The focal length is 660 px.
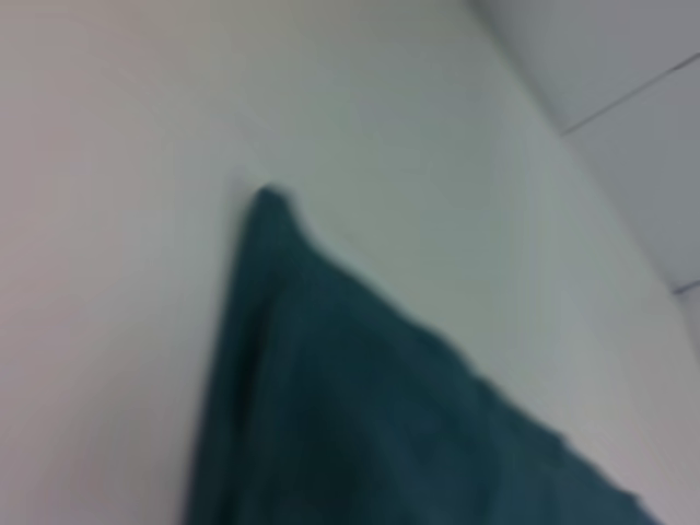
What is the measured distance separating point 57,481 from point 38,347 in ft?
0.112

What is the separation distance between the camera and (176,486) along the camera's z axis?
0.614 ft

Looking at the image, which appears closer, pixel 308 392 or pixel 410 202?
pixel 308 392

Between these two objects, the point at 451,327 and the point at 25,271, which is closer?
the point at 25,271

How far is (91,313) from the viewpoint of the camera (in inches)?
7.44

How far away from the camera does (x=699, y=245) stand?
3.304 feet

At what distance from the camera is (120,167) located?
0.222 m

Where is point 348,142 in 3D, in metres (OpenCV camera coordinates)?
(0.003, -0.068, 0.361)

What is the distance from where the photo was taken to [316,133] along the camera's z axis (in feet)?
1.109

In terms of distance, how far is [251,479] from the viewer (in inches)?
7.99

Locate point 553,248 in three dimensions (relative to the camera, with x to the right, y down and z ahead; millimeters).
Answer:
(185, -16, 587)

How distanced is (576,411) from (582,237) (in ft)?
0.924

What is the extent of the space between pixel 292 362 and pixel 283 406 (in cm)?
1.9

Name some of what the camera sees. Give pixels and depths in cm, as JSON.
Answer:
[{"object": "shirt", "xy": [361, 416], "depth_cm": 25.9}]

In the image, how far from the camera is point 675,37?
802 mm

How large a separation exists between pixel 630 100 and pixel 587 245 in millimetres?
285

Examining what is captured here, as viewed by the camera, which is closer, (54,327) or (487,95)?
(54,327)

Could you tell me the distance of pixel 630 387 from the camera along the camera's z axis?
0.581 metres
